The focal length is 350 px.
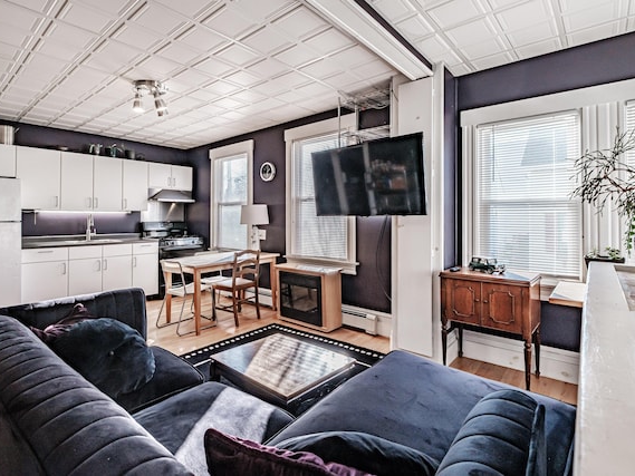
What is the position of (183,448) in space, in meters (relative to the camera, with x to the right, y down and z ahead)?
(-0.47, 0.74, 1.20)

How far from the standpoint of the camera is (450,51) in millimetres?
2769

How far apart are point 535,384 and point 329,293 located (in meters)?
2.00

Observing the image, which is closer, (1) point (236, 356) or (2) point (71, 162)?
(1) point (236, 356)

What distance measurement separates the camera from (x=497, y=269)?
2842 mm

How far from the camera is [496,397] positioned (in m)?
1.07

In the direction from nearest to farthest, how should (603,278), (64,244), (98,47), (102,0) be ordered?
(603,278)
(102,0)
(98,47)
(64,244)

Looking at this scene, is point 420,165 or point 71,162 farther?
point 71,162

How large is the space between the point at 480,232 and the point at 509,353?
1080mm

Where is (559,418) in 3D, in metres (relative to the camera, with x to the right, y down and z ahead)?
(0.94, 0.70, 1.38)

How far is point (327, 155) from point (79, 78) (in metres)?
2.40

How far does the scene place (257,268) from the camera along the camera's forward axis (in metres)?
4.30

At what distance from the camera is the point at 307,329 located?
156 inches

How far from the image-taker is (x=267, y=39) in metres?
2.52

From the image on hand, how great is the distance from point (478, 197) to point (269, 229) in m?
2.81

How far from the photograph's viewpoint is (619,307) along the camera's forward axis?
1031 mm

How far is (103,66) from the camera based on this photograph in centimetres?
287

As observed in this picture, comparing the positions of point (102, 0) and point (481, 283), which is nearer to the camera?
point (102, 0)

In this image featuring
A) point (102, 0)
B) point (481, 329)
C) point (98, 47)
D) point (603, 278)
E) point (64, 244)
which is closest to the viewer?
point (603, 278)

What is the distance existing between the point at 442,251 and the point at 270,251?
2641 millimetres

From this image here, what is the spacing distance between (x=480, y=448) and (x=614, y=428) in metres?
0.45

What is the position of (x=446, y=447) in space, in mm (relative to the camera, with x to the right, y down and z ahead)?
(446, 726, 1215)

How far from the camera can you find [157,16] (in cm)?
222
